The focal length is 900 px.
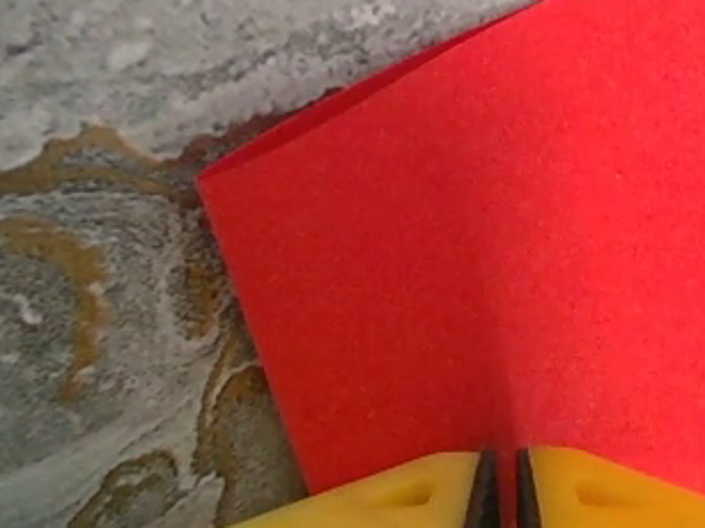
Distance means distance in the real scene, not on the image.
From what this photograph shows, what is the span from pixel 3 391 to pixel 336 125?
31 millimetres

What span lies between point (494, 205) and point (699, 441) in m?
0.05

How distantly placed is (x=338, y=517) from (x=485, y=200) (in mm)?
30

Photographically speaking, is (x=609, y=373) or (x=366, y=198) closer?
(x=366, y=198)

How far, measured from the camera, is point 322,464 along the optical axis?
8.6 cm

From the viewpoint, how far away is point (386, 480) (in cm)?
8.4

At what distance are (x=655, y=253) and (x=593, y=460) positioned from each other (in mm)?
23

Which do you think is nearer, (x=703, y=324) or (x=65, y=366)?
(x=65, y=366)

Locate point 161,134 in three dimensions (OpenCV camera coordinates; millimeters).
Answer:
(-14, -10, 69)

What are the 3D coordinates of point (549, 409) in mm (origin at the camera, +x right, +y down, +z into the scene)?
(21, 15, 95)

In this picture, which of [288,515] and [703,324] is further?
[703,324]

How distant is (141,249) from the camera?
2.82 inches

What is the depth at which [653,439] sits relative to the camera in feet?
0.34

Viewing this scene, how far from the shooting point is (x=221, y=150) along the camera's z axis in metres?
0.07

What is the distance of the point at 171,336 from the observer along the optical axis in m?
0.07

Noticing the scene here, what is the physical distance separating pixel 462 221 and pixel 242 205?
0.02 m

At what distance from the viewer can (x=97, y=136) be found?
67mm

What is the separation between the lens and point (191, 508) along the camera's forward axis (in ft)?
0.27

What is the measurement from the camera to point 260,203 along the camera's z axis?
0.241ft

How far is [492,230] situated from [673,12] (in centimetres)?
2.9

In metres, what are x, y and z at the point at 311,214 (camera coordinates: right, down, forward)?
(-0.003, -0.004, 0.075)
